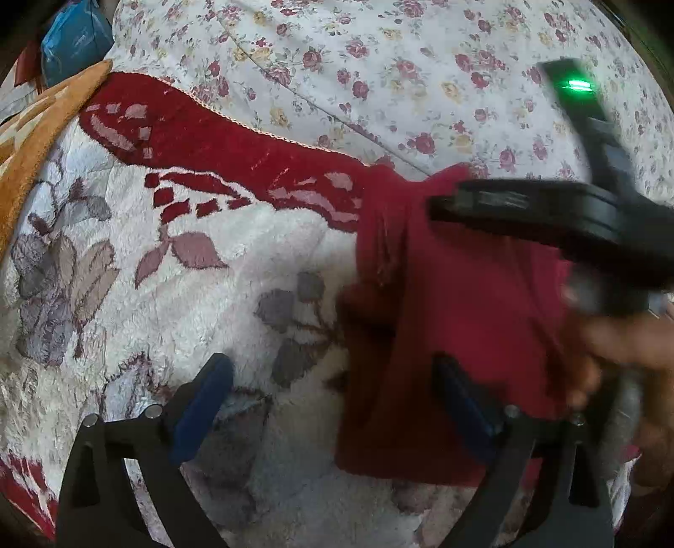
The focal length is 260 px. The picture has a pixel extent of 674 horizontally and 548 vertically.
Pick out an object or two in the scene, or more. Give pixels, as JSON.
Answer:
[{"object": "orange patterned textile", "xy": [37, 139]}]

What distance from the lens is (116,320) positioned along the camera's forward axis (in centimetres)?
12.4

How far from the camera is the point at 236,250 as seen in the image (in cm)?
16.7

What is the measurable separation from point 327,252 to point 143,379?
0.456 ft

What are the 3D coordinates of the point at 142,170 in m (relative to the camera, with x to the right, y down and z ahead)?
(-0.188, -0.110, 0.185)

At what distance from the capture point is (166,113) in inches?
7.67

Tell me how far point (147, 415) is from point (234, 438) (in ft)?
0.152

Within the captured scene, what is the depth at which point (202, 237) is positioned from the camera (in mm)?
174

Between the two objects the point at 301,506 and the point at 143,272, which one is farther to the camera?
the point at 143,272

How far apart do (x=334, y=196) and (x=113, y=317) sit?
191mm

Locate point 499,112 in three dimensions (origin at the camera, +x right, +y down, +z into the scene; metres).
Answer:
(0.200, -0.206, 0.213)

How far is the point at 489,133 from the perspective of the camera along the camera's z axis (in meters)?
0.229

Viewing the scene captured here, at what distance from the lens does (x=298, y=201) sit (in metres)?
0.188

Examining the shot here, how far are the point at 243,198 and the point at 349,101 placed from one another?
16.2cm

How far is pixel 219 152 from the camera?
0.753 ft

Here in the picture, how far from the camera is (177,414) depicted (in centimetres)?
6.5

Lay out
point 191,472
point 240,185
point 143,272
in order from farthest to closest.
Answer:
point 240,185 → point 143,272 → point 191,472

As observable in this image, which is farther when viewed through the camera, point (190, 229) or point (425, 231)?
point (190, 229)
